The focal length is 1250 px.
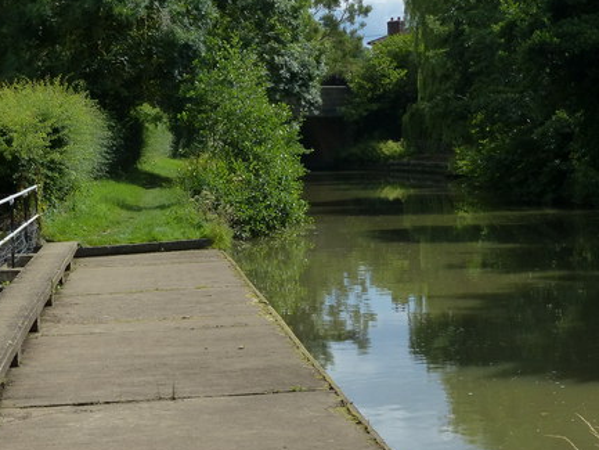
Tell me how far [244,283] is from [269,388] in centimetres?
639

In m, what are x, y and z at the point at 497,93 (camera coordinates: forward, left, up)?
(40.36, -6.28, 4.17)

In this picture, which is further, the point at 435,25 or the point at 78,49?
the point at 435,25

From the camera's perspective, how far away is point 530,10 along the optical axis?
32491 millimetres

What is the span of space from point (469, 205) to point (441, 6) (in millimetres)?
11076

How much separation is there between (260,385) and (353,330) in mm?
6593

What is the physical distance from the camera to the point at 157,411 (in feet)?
27.4

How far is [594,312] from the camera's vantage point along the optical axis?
1655 cm

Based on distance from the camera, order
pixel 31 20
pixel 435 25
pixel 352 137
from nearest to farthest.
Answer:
pixel 31 20 < pixel 435 25 < pixel 352 137

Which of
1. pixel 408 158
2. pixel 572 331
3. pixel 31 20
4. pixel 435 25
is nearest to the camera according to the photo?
pixel 572 331

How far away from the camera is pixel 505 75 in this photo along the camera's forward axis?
40.8 meters

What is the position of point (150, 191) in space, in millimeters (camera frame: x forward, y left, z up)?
(32204, 3865, 860)

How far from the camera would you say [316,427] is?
25.8 ft

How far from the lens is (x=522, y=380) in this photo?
39.5 ft

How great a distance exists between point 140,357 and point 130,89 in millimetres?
23035

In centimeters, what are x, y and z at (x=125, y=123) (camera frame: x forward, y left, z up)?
(3413, 477, 276)

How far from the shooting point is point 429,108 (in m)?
47.0

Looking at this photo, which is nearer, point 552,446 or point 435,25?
point 552,446

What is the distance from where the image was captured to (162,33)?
30963mm

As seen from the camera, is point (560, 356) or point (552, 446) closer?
point (552, 446)

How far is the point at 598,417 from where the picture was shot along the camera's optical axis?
10.3 m

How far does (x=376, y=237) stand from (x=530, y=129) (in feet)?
43.4

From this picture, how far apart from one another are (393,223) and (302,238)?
5036 millimetres
